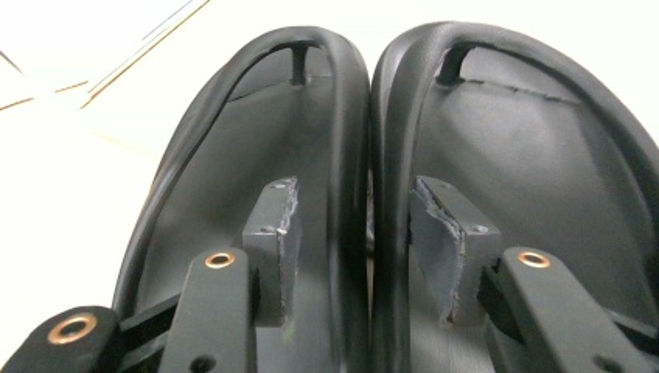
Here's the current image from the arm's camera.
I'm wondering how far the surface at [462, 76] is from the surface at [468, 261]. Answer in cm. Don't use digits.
Sixteen centimetres.
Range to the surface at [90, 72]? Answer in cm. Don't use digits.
Thirty-one centimetres.
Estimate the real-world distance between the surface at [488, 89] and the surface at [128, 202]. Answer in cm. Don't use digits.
Twenty-three centimetres.
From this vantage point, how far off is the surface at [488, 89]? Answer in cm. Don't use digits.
Twenty centimetres.
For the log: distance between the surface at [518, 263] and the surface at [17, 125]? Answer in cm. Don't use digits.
Thirty-seven centimetres.
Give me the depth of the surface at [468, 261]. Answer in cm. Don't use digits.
Seven centimetres.
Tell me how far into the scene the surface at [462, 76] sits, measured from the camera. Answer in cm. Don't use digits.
Twenty centimetres.
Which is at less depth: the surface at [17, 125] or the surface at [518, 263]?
The surface at [518, 263].
